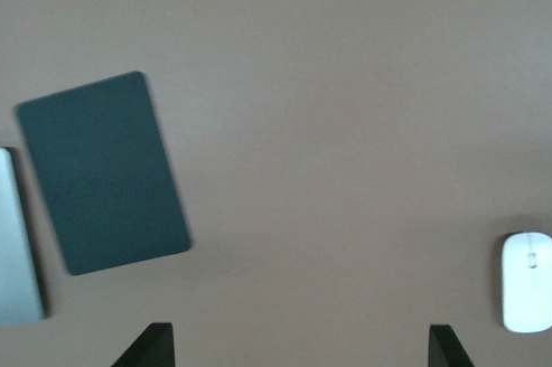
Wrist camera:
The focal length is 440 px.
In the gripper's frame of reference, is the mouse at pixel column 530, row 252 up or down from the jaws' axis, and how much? Down 3.3 centimeters.
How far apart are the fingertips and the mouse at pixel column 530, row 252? 35.6 centimeters.
